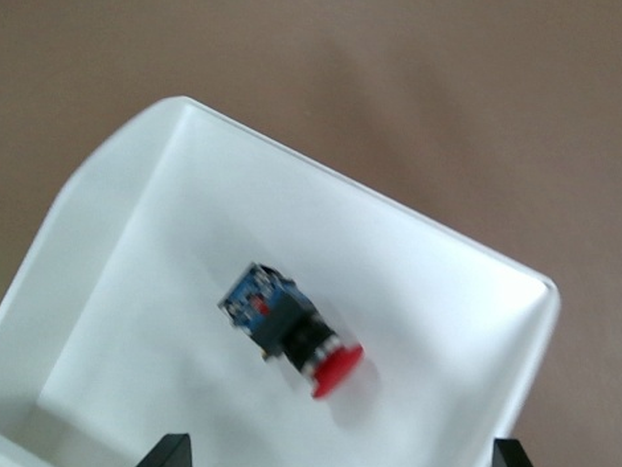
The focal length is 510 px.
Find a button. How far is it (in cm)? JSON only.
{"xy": [291, 328], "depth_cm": 28.5}
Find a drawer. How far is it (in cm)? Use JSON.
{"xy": [139, 289], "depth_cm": 33.0}
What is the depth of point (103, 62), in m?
0.49
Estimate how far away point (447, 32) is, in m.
0.44
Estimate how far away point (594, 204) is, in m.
0.41
